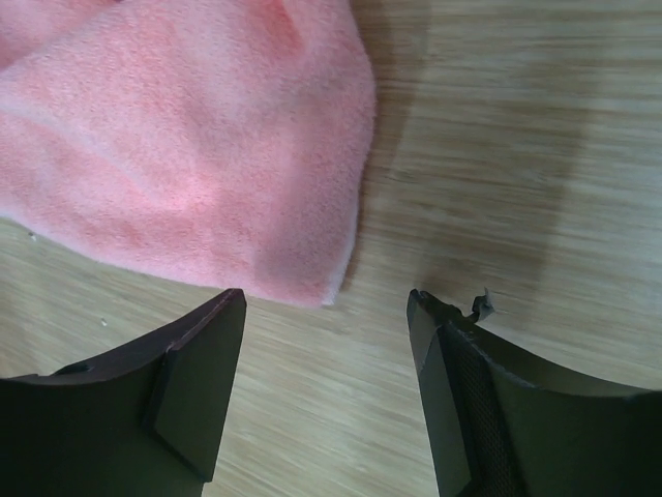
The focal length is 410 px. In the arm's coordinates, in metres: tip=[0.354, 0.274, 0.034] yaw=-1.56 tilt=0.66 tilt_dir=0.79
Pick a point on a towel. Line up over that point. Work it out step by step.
Towel: at (184, 139)
Spot straight below the gripper: (338, 284)
Offset right in the picture ≈ -0.050 m
Offset up in the picture ≈ 0.054 m
Picture right, in the arm's axes = (cos(yaw), sin(yaw)) = (cos(-1.56), sin(-1.56)) = (0.011, -1.000)
Picture up, in the arm's axes = (-sin(yaw), cos(yaw)) = (1.000, 0.011)
Move = offset right · picture right + offset up · picture up = -0.050 · (0.011, -1.000) + 0.054 · (1.000, 0.011) = (0.053, 0.051) m
Goal = tip + move = (0.354, 0.274) + (0.053, 0.051) = (0.407, 0.325) m
Distance to move = √(0.053² + 0.051²) = 0.074 m
Lined up before moving (within 0.02 m)? 0.074 ≥ 0.02, so no
